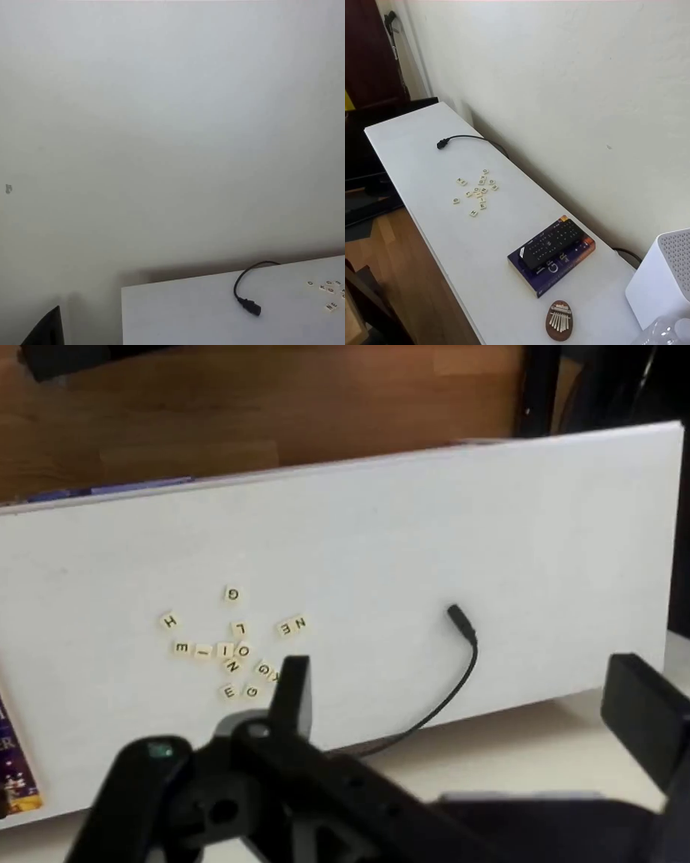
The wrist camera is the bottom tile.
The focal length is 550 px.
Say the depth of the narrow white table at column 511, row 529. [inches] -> around 26.7 inches
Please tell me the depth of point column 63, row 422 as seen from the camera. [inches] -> around 46.5 inches
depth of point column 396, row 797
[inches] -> around 3.5 inches
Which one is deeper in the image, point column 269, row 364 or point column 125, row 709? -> point column 269, row 364
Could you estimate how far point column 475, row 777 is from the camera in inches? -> around 28.2 inches
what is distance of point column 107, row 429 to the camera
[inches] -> around 47.3 inches
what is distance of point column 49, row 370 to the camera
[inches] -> around 41.8 inches
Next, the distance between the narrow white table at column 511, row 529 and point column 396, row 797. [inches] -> around 25.0 inches
